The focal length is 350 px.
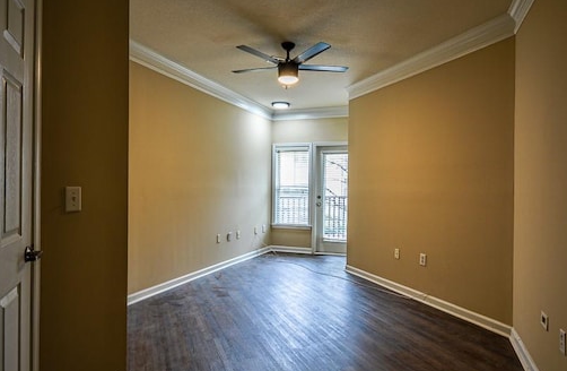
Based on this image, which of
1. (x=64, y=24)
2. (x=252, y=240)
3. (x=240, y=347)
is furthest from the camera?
(x=252, y=240)

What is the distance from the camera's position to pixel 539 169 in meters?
2.10

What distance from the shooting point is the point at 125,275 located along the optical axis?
2126 millimetres

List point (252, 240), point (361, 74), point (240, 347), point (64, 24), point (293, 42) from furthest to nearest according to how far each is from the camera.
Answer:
1. point (252, 240)
2. point (361, 74)
3. point (293, 42)
4. point (240, 347)
5. point (64, 24)

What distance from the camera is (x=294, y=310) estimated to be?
343cm

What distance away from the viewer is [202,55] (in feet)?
12.5

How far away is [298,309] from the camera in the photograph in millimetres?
3457

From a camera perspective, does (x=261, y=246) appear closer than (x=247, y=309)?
No

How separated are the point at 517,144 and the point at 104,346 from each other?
10.1 ft

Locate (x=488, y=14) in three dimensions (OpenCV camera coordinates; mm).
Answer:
(1634, -1360, 2695)

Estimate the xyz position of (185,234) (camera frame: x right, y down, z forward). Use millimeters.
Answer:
(-1202, 612, 4423)

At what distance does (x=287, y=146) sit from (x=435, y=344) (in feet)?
14.7

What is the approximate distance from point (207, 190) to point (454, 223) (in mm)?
3126

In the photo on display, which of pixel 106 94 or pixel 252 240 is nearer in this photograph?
pixel 106 94

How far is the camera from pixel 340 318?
320 centimetres

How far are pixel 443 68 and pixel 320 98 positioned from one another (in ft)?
7.83

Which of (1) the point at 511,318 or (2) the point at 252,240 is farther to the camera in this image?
(2) the point at 252,240

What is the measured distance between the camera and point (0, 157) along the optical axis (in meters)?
1.20

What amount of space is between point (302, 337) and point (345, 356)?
1.47ft

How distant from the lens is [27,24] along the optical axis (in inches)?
57.9

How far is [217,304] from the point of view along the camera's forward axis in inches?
142

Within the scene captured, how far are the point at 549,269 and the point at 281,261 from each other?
410 centimetres

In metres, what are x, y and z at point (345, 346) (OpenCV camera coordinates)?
(0.47, 1.22, 2.62)
